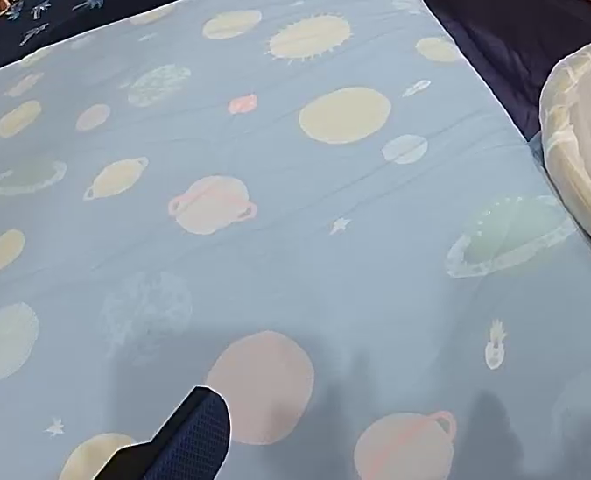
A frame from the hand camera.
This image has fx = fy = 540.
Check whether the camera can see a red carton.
no

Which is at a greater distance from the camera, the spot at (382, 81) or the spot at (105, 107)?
the spot at (105, 107)

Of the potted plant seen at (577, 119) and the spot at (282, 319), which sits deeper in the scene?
The camera can't see the potted plant from here.

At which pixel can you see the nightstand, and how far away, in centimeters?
I can't tell, because I don't see any nightstand.

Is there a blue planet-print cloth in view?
yes

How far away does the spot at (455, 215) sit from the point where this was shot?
24.4 cm

